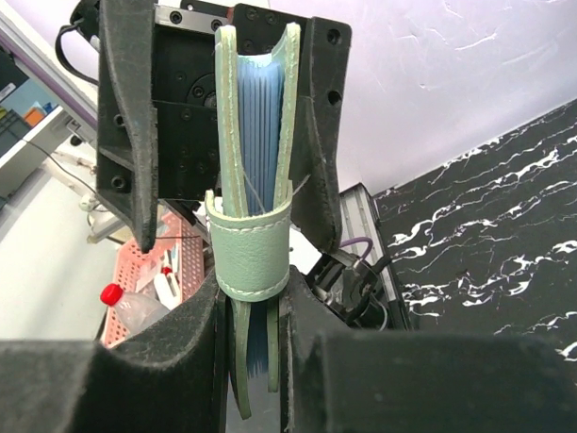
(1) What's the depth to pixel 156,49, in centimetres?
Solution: ~19 cm
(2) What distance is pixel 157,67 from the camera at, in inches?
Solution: ~8 in
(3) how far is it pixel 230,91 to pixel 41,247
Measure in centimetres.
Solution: ~265 cm
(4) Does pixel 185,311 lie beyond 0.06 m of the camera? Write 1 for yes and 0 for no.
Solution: 1
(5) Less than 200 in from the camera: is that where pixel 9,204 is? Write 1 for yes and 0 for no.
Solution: 1
